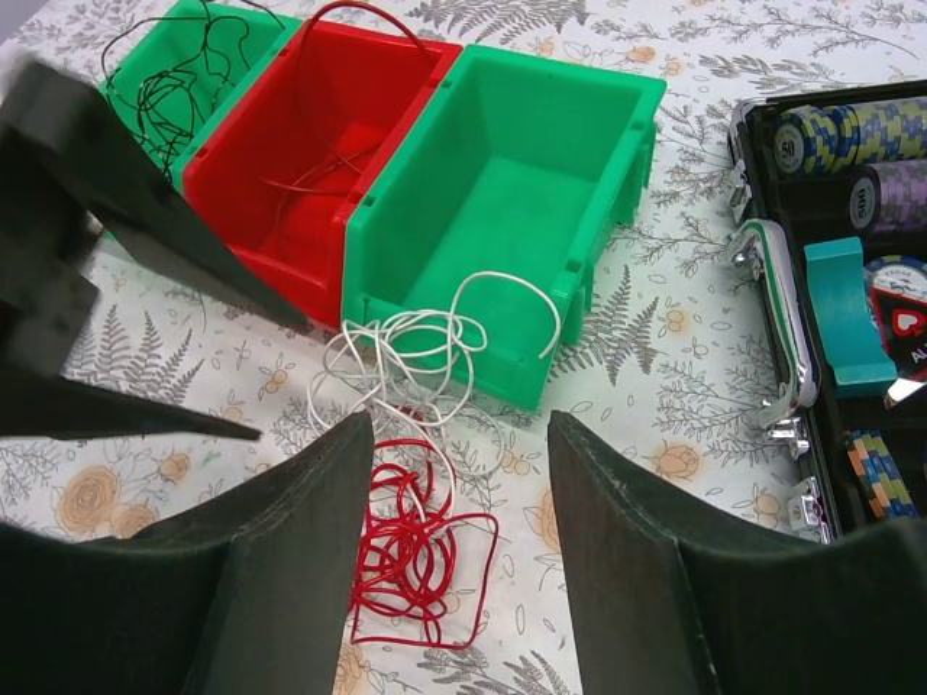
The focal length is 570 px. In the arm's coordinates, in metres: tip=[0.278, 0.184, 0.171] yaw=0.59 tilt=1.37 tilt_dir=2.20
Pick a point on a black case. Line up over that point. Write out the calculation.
Black case: at (806, 206)
Where the gripper would land: (521, 536)
Gap right in the image: about 0.172 m
Gap up in the image: about 0.171 m
Image right, in the arm's axes = (cos(yaw), sin(yaw)) = (cos(0.59), sin(0.59)) = (0.831, 0.556)
Image up, in the arm's axes = (-sin(yaw), cos(yaw)) = (-0.556, 0.831)
Move = gap right * image right + gap up * image up = 0.172 * (0.831, 0.556) + 0.171 * (-0.556, 0.831) = (0.048, 0.238) m
Goal = tip + move = (0.278, 0.184) + (0.048, 0.238) = (0.326, 0.422) m
Distance to move = sqrt(0.048^2 + 0.238^2) = 0.243 m
Lined up before moving (within 0.02 m)? 0.243 >= 0.02, so no
